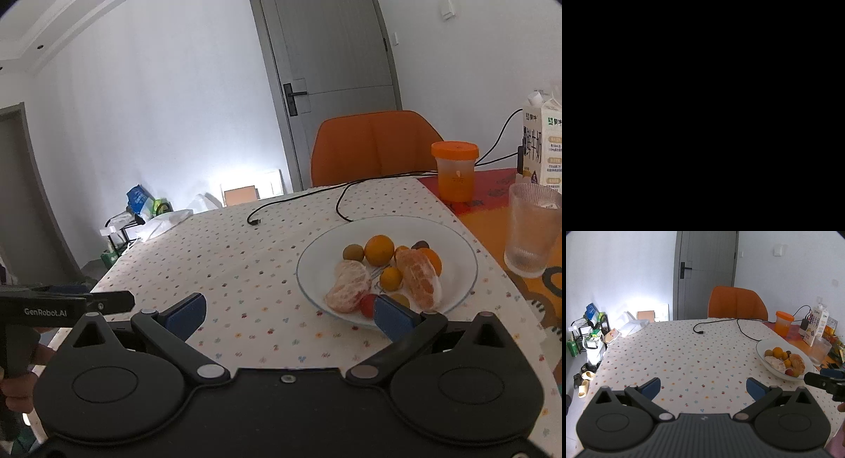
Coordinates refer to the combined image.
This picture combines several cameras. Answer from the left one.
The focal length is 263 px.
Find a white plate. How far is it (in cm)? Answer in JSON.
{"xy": [453, 243], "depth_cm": 27.0}
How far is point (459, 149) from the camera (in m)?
0.386
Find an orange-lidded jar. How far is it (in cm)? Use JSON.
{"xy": [455, 171], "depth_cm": 40.8}
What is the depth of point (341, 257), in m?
0.333
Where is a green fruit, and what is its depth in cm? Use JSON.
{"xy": [353, 252], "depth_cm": 32.2}
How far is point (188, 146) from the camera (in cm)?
176.6
